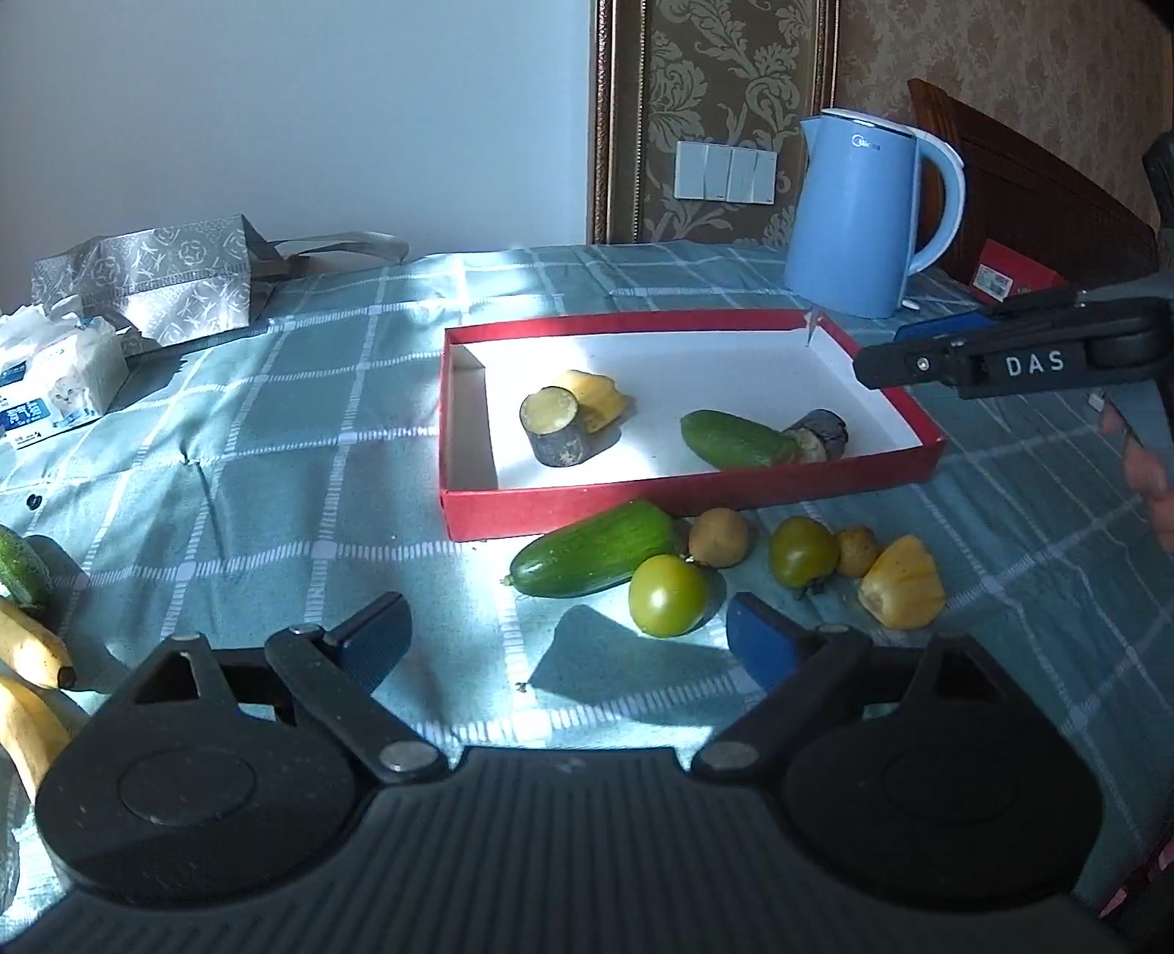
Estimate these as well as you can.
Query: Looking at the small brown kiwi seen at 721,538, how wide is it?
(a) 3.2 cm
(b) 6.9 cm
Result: (a) 3.2 cm
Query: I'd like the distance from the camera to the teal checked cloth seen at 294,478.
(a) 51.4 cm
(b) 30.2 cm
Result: (b) 30.2 cm
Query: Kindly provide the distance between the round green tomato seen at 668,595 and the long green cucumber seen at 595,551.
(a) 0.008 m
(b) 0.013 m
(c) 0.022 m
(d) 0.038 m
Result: (d) 0.038 m
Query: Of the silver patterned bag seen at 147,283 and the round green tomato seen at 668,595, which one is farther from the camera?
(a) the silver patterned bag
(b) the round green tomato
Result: (a) the silver patterned bag
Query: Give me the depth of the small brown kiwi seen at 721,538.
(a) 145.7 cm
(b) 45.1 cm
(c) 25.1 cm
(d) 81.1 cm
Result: (c) 25.1 cm
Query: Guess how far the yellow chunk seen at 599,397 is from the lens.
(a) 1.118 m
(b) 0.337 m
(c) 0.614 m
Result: (b) 0.337 m
